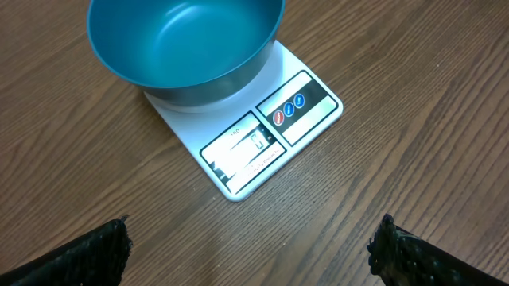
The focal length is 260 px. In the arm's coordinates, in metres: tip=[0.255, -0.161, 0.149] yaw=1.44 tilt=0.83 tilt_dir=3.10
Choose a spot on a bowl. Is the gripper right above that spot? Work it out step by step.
Bowl: at (187, 48)
Spot straight below the gripper: (268, 240)
Gap right in the picture ≈ -0.084 m
Gap up in the picture ≈ 0.191 m
Picture right, in the arm's axes = (cos(yaw), sin(yaw)) = (cos(1.44), sin(1.44)) = (0.130, 0.991)
Picture up, in the arm's axes = (-sin(yaw), cos(yaw)) = (-0.991, 0.130)
Move = gap right * picture right + gap up * picture up = -0.084 * (0.130, 0.991) + 0.191 * (-0.991, 0.130) = (-0.200, -0.058) m
Goal = tip + move = (0.255, -0.161) + (-0.200, -0.058) = (0.055, -0.219) m
Distance to move = sqrt((-0.200)^2 + (-0.058)^2) = 0.208 m
Lined up (within 0.02 m)? 0.208 >= 0.02, so no
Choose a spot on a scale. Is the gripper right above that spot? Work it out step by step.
Scale: at (238, 155)
Spot straight below the gripper: (268, 240)
Gap right in the picture ≈ -0.028 m
Gap up in the picture ≈ 0.077 m
Picture right, in the arm's axes = (cos(yaw), sin(yaw)) = (cos(1.44), sin(1.44)) = (0.130, 0.991)
Picture up, in the arm's axes = (-sin(yaw), cos(yaw)) = (-0.991, 0.130)
Move = gap right * picture right + gap up * picture up = -0.028 * (0.130, 0.991) + 0.077 * (-0.991, 0.130) = (-0.080, -0.018) m
Goal = tip + move = (0.255, -0.161) + (-0.080, -0.018) = (0.175, -0.179) m
Distance to move = sqrt((-0.080)^2 + (-0.018)^2) = 0.082 m
Lined up (within 0.02 m)? 0.082 >= 0.02, so no
